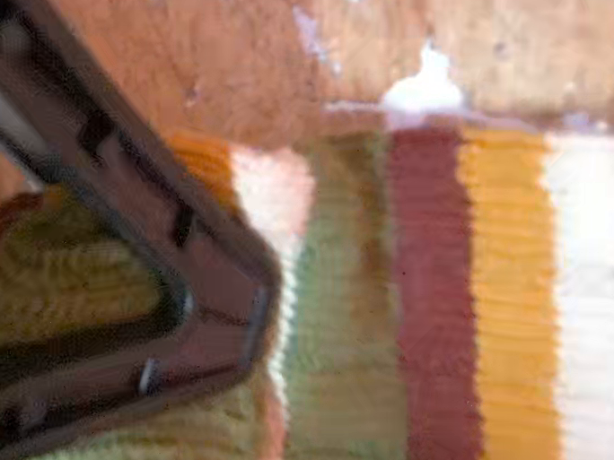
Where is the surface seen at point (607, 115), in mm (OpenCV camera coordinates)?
(36, -14, 93)

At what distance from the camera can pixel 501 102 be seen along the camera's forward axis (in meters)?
0.092

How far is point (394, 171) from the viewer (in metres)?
0.086

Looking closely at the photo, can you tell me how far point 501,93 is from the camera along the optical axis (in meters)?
0.092

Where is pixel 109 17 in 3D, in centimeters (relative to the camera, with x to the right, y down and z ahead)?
(-3.1, -3.1, 8.9)

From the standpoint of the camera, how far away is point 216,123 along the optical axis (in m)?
0.092

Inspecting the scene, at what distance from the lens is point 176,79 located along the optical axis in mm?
91

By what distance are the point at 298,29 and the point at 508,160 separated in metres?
0.032

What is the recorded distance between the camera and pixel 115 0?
3.50 inches

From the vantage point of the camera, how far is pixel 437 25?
0.090m

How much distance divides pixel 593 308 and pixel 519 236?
11 mm

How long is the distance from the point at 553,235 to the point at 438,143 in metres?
0.017

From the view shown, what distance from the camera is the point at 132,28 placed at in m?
0.090

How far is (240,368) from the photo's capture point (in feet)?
0.249

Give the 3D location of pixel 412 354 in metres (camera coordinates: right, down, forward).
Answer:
(0.012, 0.015, 0.086)
